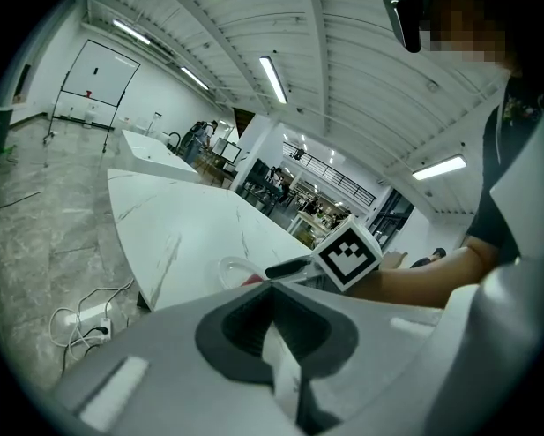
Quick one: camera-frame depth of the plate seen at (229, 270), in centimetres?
26 cm
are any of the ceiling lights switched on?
yes, several are
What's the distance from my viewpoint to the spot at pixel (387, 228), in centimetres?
479 cm
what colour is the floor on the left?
grey
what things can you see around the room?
white tables, a whiteboard on a stand, ceiling lights, cables, people
